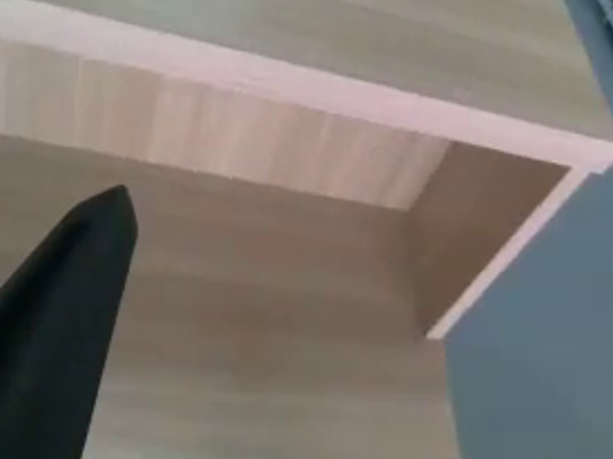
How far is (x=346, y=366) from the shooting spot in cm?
52.8

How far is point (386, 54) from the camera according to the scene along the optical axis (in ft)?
1.139

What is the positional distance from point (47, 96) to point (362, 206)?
25.9 cm

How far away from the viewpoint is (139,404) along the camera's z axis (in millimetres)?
466

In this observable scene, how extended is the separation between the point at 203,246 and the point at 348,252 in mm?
118

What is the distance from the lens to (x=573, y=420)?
4.765 feet

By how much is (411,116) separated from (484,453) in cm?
115.3

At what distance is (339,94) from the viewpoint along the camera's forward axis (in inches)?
13.21

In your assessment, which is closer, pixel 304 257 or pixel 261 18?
pixel 261 18

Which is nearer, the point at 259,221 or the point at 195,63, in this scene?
the point at 195,63

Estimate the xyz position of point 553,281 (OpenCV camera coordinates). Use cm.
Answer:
(57.6, 12.3, 166.2)

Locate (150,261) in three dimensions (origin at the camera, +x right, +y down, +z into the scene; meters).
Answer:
(-0.112, 0.024, 0.527)

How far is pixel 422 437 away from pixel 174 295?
0.204 metres

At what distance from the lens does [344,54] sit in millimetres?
337

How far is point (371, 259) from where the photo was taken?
593mm

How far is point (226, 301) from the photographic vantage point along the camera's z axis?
52.8 cm

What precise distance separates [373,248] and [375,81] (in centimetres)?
28.0

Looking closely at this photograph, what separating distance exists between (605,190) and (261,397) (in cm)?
164.9

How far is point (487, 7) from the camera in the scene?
1.328 ft

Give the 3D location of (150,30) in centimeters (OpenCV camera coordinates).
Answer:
(-6.5, -8.2, 30.7)

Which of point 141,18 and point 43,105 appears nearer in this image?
point 141,18
